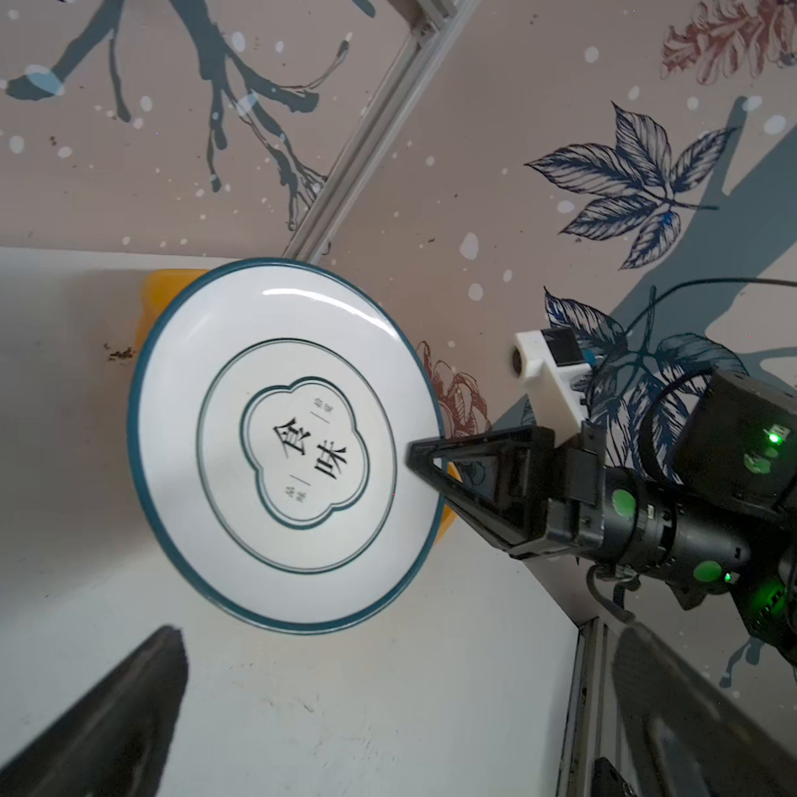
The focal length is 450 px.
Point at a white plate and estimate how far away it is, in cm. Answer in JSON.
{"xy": [283, 402], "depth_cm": 23.6}
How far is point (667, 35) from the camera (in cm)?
49.9
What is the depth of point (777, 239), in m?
0.485
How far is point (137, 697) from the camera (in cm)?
7.7
